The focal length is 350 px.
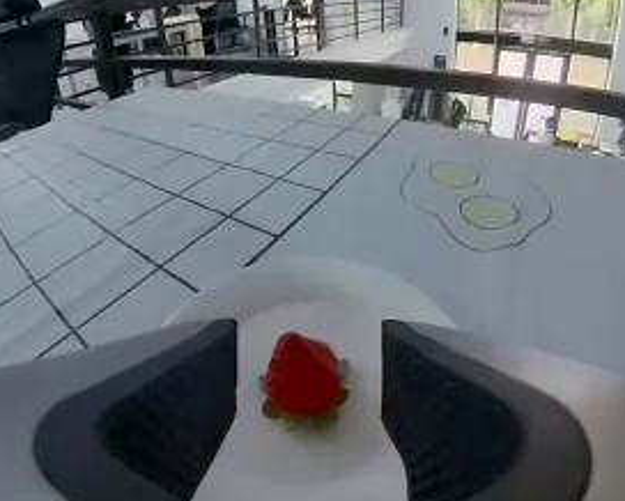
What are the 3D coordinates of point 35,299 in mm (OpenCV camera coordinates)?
(-185, 44, 206)

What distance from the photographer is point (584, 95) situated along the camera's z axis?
357 mm

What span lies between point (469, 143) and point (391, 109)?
7.501 meters

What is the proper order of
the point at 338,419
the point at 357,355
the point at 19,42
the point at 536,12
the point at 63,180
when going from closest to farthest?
the point at 338,419
the point at 357,355
the point at 63,180
the point at 19,42
the point at 536,12

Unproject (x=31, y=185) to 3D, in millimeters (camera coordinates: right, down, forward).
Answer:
(-319, -55, 326)

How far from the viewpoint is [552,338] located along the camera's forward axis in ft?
0.558

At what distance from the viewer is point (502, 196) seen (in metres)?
0.269

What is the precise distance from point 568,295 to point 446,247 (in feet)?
0.272

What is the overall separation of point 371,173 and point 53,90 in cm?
106.6

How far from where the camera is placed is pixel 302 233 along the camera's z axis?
10.00 inches

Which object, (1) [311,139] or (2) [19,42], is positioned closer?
(1) [311,139]

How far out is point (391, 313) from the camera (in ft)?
0.625

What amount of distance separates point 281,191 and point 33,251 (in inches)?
8.45

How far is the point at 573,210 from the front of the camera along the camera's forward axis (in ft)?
0.807

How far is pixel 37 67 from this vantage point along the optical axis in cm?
79.7

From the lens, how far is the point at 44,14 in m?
0.764

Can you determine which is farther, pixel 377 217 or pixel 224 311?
pixel 377 217
